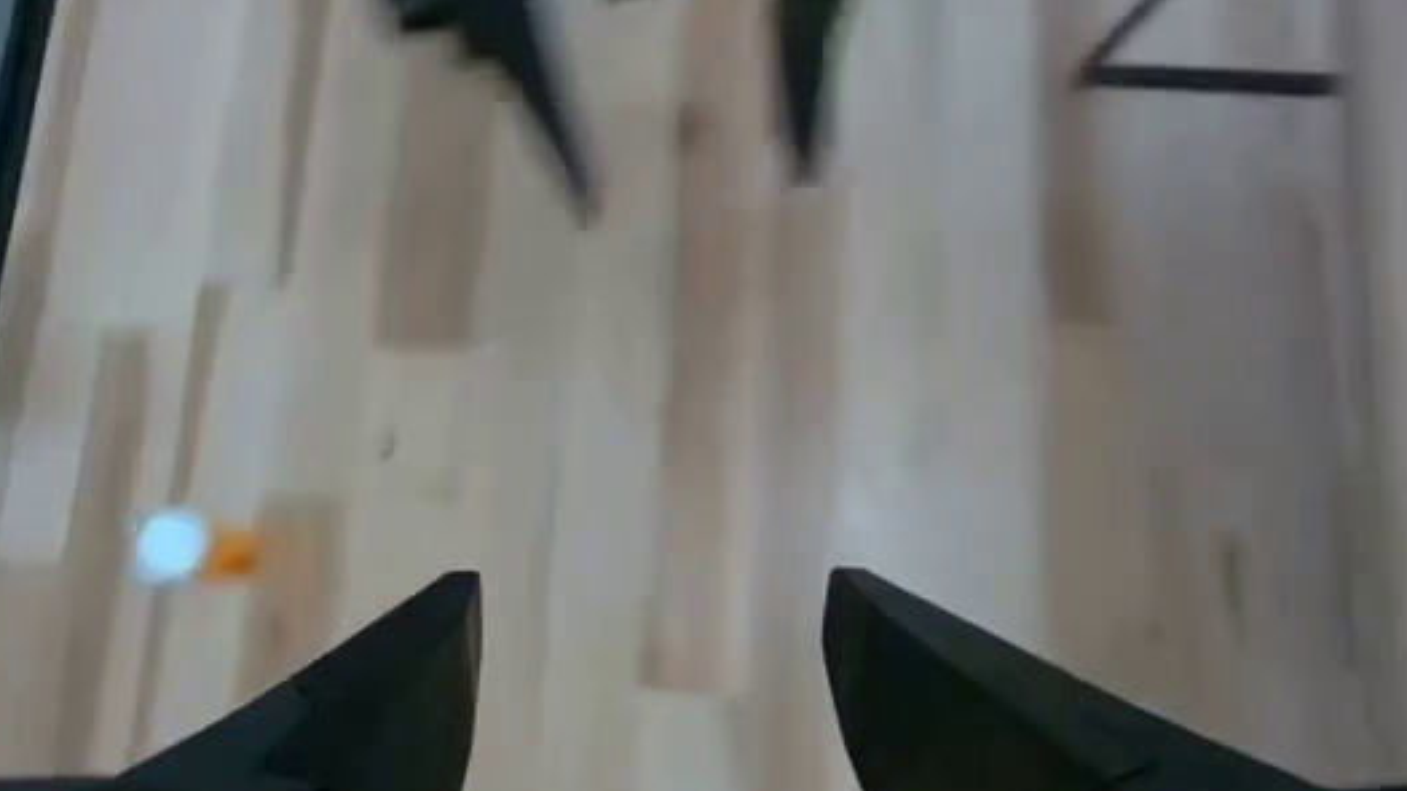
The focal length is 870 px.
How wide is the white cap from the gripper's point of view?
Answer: 0.027 metres.
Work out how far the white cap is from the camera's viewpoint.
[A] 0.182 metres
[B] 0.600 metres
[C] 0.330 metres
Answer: C
